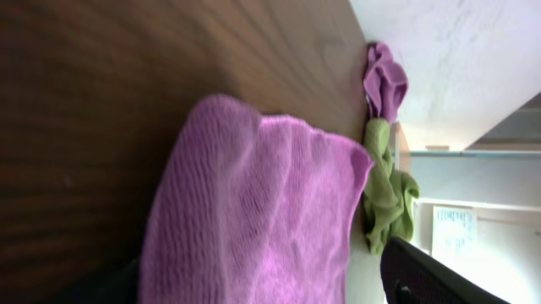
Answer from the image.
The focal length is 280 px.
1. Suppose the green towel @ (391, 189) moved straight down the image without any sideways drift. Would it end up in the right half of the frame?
yes
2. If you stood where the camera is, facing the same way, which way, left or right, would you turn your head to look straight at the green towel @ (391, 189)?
right
